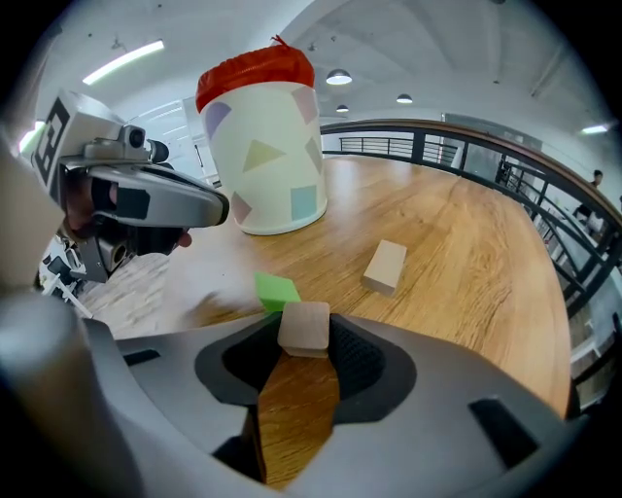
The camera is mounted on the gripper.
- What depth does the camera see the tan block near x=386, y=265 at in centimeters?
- In camera coordinates, the tan block near x=386, y=265 has a depth of 13.3 cm.
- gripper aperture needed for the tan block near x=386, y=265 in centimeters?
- The tan block near x=386, y=265 is approximately 3.2 cm in width.
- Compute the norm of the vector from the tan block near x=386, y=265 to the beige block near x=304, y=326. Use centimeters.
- The tan block near x=386, y=265 and the beige block near x=304, y=326 sit about 9.6 cm from each other.
